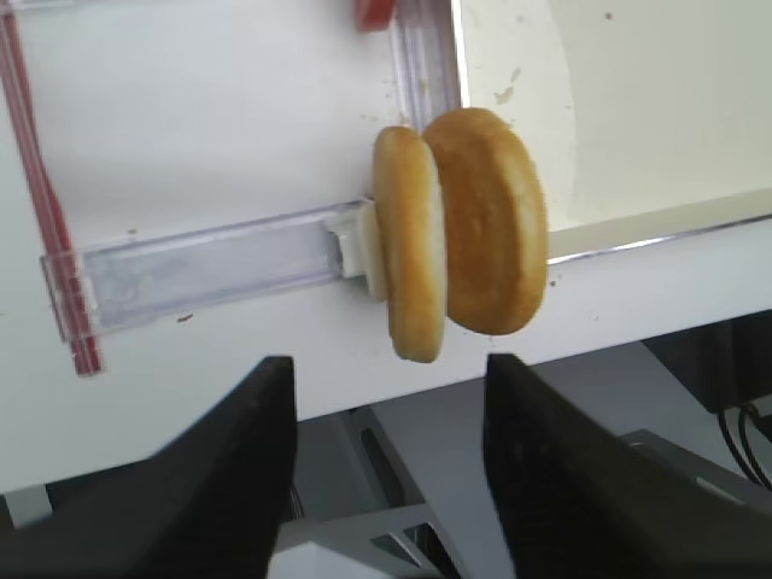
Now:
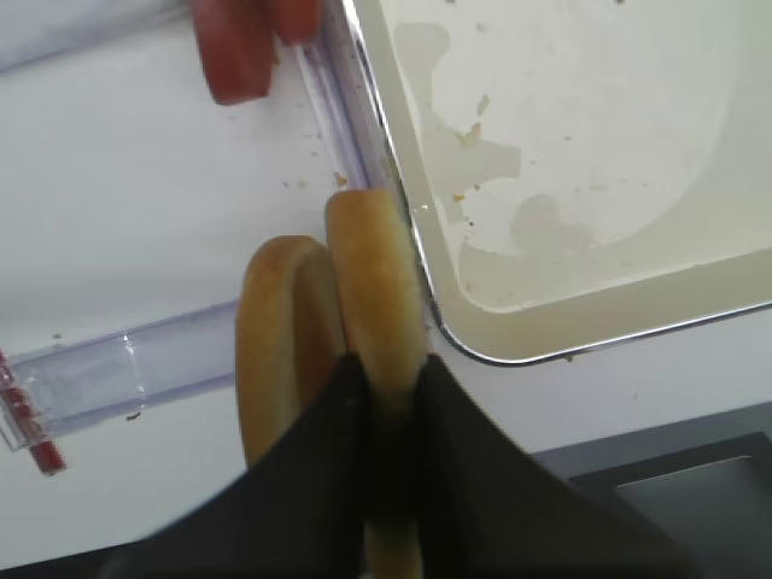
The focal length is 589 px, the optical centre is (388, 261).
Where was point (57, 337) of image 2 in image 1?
[132, 232]
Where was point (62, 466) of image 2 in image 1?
[100, 368]
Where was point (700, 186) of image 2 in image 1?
[651, 157]
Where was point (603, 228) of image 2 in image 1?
[588, 181]
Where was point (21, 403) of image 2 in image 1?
[79, 294]
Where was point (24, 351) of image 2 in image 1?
[97, 242]
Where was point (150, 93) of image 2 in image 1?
[268, 26]
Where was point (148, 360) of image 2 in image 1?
[214, 260]
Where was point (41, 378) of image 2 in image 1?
[107, 270]
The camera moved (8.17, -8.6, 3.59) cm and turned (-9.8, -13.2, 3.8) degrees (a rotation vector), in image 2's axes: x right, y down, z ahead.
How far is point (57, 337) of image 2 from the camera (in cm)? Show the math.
Match in image 1: (132, 232)
Lens distortion: small
Corrected for the turn = (132, 232) rotated by (9.8, 13.2, -3.8) degrees = (273, 146)
Disparity in x = 273 - 57 = 216 px
Pixels from centre = 273 - 388 = -115 px
Depth = (focal length × move right - pixels from centre × move ahead) / disparity = (589 × 8.17 - (-115) × 3.59) / 216 = (4812.13 - (-412.85)) / 216 = 5224.98 / 216 = 24.2 cm
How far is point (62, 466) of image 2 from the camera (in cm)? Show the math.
Match in image 1: (100, 368)
Lens distortion: small
Corrected for the turn = (100, 368) rotated by (9.8, 13.2, -3.8) degrees = (261, 274)
Disparity in x = 261 - 62 = 199 px
Pixels from centre = 261 - 388 = -127 px
Depth = (focal length × move right - pixels from centre × move ahead) / disparity = (589 × 8.17 - (-127) × 3.59) / 199 = (4812.13 - (-455.93)) / 199 = 5268.06 / 199 = 26.5 cm
